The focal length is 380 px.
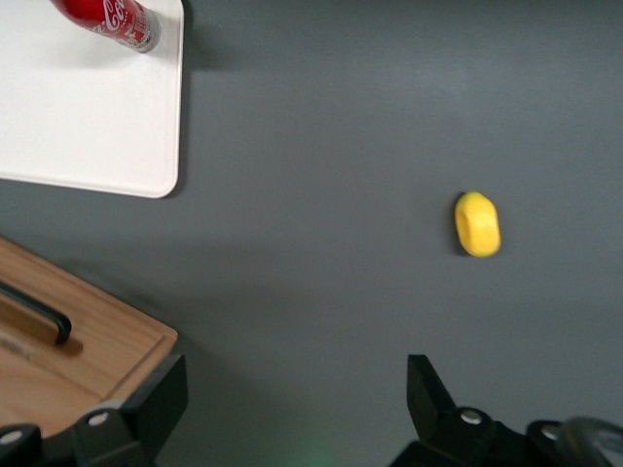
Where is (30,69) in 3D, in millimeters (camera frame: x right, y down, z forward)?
(-363, -210, 473)

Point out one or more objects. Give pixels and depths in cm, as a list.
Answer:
- lemon (478, 223): 45.7 cm

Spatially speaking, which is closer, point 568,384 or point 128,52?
point 128,52

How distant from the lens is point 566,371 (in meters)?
0.548

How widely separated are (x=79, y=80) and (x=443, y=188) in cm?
49.0

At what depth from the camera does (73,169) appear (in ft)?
1.635

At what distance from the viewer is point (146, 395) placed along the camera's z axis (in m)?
0.109

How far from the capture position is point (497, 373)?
0.551 meters

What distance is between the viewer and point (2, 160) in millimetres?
499

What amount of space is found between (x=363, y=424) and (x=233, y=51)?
564 mm

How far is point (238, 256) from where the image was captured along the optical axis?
1.714ft

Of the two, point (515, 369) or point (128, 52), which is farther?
point (515, 369)

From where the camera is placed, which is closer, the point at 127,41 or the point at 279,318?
the point at 127,41

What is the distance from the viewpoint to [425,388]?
11.1 cm

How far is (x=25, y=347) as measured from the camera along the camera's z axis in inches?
15.69

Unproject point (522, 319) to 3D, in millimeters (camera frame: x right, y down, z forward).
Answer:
(294, 122, 531)

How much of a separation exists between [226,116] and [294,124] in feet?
0.289

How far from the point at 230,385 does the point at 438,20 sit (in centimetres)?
57.6
